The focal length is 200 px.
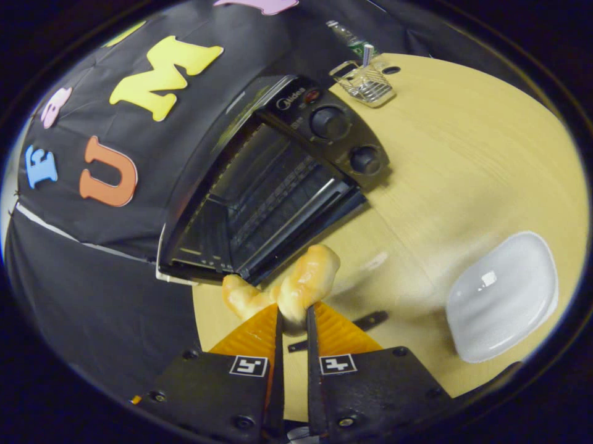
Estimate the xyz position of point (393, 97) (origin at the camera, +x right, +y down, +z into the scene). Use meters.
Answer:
(0.196, -0.285, 0.283)

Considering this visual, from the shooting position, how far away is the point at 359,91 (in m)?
0.288

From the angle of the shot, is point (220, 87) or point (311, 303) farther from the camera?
point (220, 87)

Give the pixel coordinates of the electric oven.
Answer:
(272, 185)

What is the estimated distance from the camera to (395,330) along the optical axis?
0.557ft

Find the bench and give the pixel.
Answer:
(470,160)

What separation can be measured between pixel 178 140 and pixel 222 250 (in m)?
0.516

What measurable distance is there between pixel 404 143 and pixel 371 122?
0.100 meters

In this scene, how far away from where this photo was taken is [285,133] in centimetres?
17.4

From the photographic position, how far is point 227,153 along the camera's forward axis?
166mm

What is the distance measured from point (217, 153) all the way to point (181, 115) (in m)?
0.557

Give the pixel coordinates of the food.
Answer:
(297, 287)

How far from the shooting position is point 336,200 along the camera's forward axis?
26.2 cm

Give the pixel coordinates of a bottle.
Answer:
(346, 37)

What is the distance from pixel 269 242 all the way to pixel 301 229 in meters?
0.062

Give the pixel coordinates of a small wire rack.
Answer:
(368, 83)

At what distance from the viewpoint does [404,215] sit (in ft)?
0.716

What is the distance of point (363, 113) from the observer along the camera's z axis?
12.94 inches

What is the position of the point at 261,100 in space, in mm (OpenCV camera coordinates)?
(-30, -124, 145)

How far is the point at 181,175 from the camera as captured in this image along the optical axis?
24.86 inches

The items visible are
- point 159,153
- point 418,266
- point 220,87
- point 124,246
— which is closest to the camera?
point 418,266

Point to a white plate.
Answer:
(504, 296)

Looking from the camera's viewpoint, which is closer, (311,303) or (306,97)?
(311,303)
